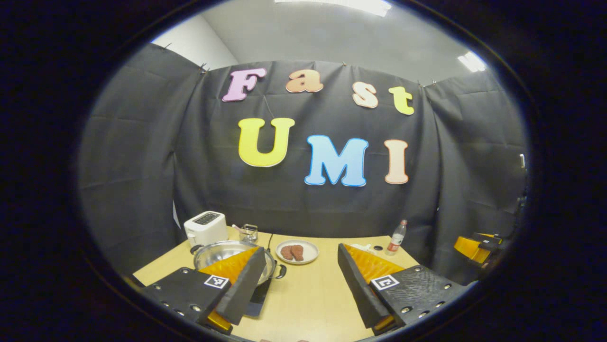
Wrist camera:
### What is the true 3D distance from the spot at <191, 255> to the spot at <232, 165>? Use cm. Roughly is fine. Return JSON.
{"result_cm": 60}

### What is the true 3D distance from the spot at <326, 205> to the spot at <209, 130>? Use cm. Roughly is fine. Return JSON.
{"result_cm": 90}

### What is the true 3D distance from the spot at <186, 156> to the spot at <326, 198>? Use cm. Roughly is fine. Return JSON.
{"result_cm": 98}

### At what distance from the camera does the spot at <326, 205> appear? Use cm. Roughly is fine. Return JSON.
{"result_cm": 84}

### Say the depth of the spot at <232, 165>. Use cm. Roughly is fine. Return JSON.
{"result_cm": 82}

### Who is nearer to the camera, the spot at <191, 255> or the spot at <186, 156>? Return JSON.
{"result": "spot at <191, 255>"}

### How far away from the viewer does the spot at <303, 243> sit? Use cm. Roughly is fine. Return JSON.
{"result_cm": 68}

